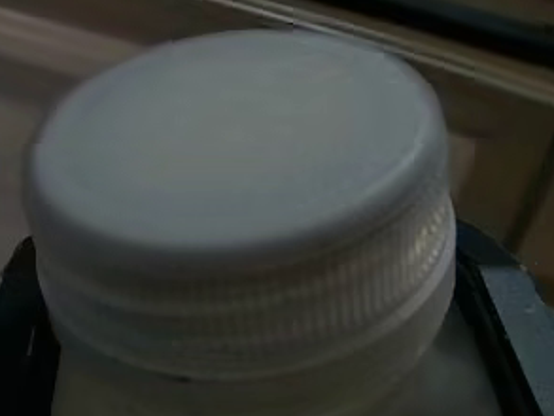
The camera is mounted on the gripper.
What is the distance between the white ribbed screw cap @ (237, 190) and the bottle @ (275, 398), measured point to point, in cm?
Just about 2 cm.

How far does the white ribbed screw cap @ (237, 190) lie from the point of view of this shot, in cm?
About 6 cm from the camera.

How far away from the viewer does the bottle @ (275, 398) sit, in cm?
Maybe 6 cm.

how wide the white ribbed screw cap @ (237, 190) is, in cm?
Something like 4 cm.

